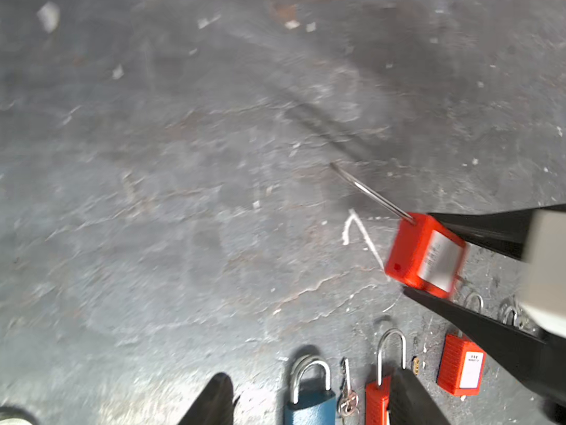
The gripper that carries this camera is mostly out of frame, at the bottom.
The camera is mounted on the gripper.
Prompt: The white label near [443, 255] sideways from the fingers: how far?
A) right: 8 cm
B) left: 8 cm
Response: A

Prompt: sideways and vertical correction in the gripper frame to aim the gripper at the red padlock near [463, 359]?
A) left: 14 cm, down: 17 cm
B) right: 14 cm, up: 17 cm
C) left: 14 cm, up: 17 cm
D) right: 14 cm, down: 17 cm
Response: D

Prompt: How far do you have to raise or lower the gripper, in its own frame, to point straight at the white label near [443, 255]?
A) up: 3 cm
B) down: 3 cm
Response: B

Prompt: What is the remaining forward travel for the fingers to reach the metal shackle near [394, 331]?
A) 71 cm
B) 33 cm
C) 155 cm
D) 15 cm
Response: D

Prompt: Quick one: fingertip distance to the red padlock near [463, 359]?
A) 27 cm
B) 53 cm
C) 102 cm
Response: A

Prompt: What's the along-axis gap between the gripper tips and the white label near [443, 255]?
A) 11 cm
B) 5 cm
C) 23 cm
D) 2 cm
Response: A

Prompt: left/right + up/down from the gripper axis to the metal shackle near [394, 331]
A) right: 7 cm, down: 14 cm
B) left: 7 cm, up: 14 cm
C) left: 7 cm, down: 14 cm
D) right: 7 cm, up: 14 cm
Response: A

